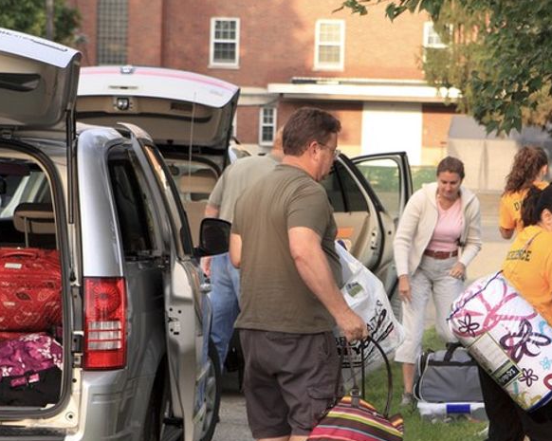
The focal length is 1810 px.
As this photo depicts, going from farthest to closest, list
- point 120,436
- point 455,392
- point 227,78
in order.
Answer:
point 227,78, point 455,392, point 120,436

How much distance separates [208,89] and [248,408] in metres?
5.04

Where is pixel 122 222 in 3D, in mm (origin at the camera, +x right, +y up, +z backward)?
(-694, -9, -8200)

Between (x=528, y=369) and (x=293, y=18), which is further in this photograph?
(x=293, y=18)

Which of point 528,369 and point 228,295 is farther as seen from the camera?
point 228,295

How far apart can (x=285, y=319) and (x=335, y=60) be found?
58137 mm

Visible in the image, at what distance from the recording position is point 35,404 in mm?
7567

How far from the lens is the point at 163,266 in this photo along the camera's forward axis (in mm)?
8493

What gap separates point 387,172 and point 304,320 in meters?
19.5

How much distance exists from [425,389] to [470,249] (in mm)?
1101

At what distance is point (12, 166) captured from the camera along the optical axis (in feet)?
29.5

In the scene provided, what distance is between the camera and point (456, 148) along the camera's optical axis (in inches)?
2412

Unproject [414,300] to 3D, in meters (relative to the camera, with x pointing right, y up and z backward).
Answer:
(0.93, -0.54, -12.19)

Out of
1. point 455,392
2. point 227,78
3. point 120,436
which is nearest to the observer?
point 120,436

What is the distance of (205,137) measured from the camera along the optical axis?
12.7m

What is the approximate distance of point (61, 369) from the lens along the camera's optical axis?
7.74 m

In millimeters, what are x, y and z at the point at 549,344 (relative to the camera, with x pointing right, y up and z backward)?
(1138, -517, -7526)

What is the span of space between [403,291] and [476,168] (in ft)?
163

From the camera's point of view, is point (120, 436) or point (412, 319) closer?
point (120, 436)

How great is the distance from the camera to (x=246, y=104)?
211ft

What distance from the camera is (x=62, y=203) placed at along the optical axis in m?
7.43

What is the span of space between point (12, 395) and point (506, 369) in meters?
2.08

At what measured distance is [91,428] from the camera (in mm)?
7184
